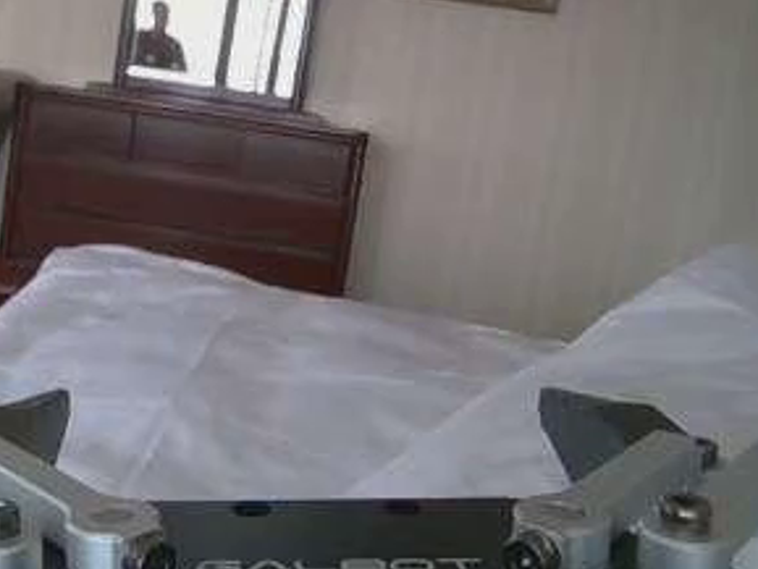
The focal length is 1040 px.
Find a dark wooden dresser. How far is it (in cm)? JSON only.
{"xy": [250, 192], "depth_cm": 335.6}
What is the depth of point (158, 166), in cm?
336.7
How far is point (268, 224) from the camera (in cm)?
336.0
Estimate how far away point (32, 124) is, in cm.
338.7
